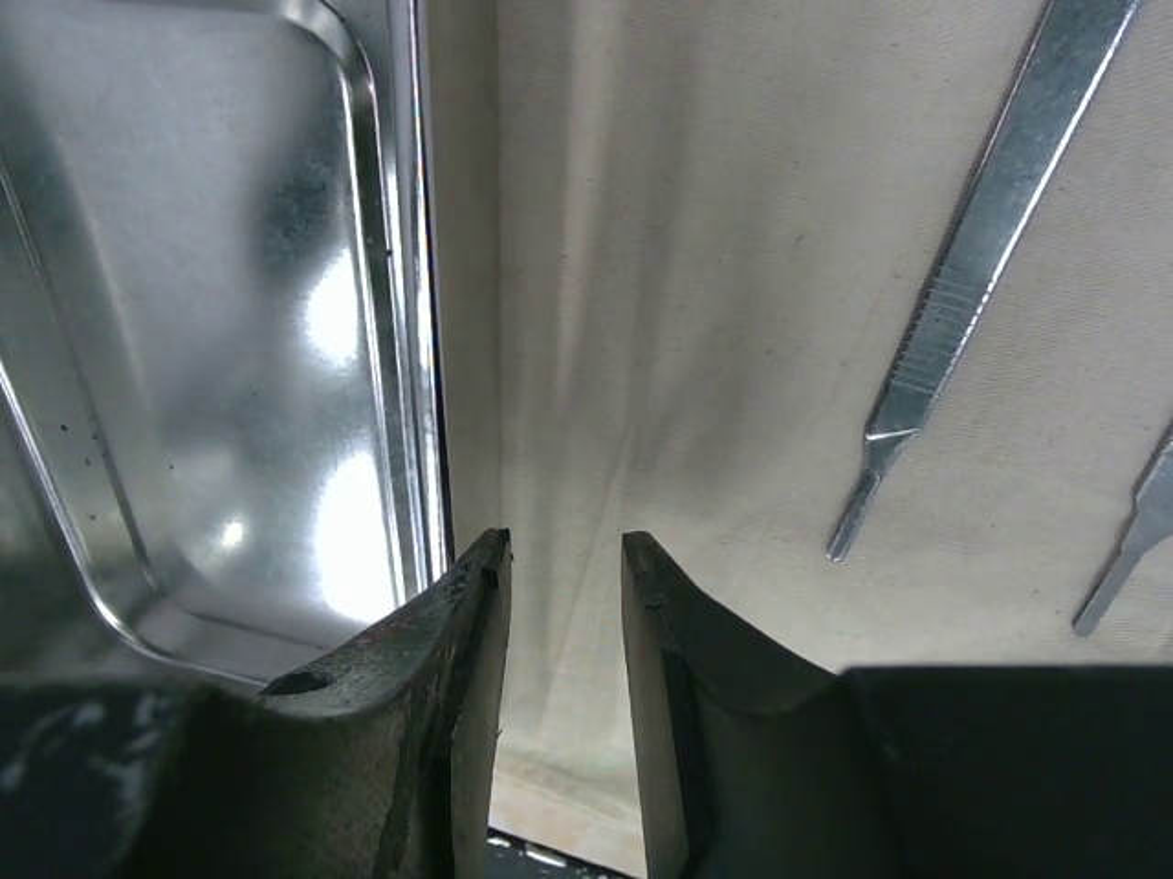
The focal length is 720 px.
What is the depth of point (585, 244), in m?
0.132
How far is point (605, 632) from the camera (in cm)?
18.4
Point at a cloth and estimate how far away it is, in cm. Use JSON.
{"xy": [735, 173], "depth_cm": 11.9}
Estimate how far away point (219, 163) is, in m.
0.144
